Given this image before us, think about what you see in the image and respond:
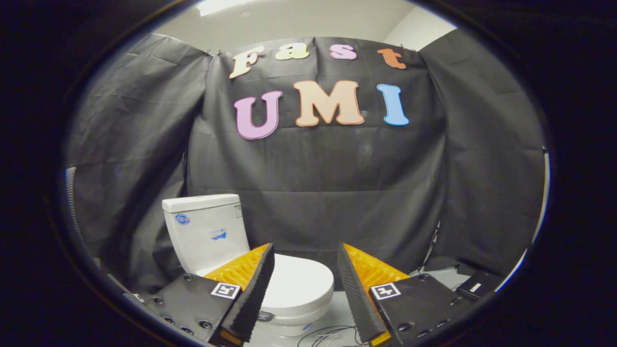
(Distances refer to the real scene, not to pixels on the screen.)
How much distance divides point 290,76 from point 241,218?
889mm

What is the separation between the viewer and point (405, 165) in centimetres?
73.8

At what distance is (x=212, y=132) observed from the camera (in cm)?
85.2

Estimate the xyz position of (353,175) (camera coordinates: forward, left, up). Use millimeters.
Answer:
(769, -217, -7)

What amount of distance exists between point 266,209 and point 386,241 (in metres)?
0.668

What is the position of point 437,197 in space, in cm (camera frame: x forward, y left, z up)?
(69.8, -71.8, -13.8)

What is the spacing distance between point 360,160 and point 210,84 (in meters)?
1.161

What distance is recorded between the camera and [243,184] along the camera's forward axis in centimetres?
82.7

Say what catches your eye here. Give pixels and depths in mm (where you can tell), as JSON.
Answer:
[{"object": "black cloth wall", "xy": [313, 186], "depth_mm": 795}, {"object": "toilet lid", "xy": [298, 284]}, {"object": "pale floor", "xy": [338, 317]}]

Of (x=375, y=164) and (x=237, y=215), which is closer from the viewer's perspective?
(x=237, y=215)

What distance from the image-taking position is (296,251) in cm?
79.2

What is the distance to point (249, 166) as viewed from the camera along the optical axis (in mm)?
823

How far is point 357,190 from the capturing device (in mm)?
780

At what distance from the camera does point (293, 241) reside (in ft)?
2.615

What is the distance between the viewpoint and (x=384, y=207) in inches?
29.84

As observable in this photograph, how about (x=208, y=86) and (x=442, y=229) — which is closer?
(x=442, y=229)

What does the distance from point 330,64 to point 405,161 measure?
0.761 meters
